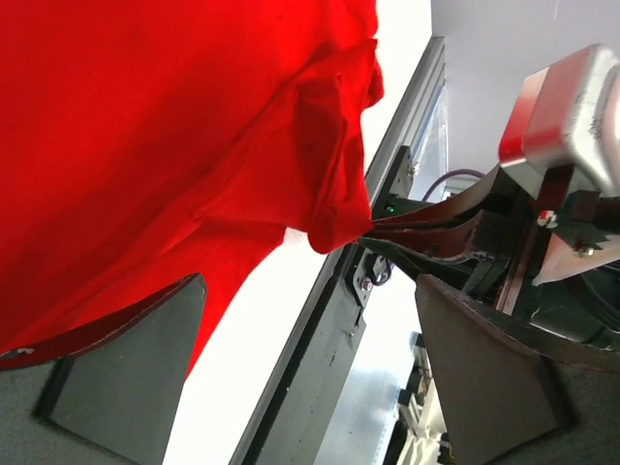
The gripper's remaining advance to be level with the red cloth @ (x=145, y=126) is 5.0 cm.
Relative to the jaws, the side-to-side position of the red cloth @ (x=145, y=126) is 6.6 cm to the left.
